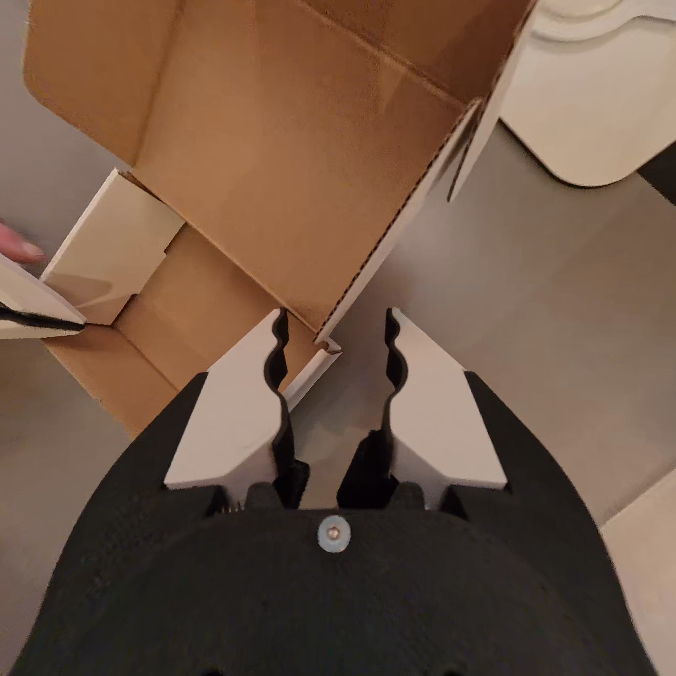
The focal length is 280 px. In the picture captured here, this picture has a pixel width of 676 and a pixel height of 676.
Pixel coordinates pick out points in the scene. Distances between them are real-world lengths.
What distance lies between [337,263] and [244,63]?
0.097 meters

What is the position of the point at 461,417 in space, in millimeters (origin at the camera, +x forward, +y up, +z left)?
(77, -21, -33)

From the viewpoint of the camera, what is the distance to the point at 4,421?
0.227m

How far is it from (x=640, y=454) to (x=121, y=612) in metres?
0.237

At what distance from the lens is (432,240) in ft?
0.601

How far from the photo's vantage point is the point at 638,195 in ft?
0.545

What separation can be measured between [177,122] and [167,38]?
0.031 m

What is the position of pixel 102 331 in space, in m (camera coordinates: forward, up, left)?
(0.201, 0.005, 0.167)

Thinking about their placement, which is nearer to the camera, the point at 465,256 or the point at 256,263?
the point at 256,263

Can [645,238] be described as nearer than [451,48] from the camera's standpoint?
No

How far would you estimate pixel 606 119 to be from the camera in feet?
0.548

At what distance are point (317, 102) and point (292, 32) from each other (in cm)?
2.8

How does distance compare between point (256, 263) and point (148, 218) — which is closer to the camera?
point (256, 263)

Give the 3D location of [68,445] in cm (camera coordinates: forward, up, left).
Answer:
(21.8, -8.3, 20.7)

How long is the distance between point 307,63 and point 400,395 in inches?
5.45

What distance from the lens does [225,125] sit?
13.7 cm

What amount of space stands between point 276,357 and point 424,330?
4.46 inches

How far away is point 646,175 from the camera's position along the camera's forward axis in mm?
166

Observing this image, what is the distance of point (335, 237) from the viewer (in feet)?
0.429

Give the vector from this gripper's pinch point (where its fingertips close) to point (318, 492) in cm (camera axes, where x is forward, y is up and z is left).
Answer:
(3.5, -11.7, 1.3)

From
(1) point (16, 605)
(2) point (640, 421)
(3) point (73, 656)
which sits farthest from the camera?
(1) point (16, 605)

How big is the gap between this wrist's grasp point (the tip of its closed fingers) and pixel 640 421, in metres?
0.183

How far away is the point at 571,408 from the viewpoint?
167 mm

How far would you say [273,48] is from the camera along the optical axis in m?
0.121

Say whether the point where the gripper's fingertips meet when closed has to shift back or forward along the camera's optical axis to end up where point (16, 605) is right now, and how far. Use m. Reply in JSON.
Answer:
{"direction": "forward", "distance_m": 0.066}

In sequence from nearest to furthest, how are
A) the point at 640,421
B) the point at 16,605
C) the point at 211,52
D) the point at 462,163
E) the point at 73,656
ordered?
the point at 73,656 < the point at 462,163 < the point at 211,52 < the point at 640,421 < the point at 16,605

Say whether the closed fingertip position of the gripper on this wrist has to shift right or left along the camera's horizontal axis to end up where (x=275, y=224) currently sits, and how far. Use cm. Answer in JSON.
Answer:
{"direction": "left", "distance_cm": 3.2}
